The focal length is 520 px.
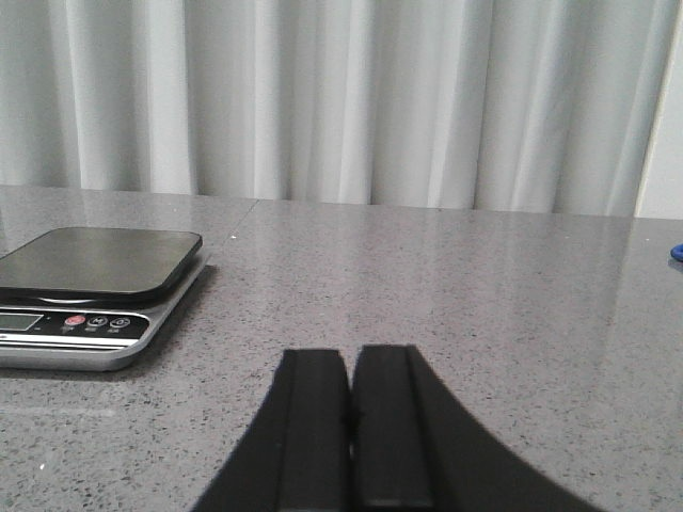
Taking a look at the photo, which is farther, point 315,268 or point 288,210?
point 288,210

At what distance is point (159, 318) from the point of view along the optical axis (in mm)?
353

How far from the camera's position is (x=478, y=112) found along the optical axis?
2.488ft

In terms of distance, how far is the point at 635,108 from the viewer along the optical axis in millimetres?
751

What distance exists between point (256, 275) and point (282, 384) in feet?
1.32

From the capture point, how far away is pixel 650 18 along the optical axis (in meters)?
0.71

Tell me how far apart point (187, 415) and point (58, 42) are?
2.249ft

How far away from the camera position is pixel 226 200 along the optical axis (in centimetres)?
78.1

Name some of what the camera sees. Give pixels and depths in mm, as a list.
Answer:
- scale [91,289]: 360 mm

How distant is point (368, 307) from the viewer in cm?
43.8

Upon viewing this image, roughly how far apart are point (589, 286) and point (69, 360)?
450 millimetres

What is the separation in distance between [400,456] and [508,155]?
2.519 ft

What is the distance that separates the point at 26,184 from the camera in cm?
81.3

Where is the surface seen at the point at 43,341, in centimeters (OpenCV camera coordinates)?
(-17.7, 5.9, 31.9)

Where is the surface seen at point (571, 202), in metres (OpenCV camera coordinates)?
(0.357, -0.064, 0.810)

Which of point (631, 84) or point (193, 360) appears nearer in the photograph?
point (193, 360)

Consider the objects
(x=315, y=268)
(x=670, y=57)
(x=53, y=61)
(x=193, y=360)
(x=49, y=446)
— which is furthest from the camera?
(x=53, y=61)

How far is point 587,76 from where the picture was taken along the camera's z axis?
75.1 cm
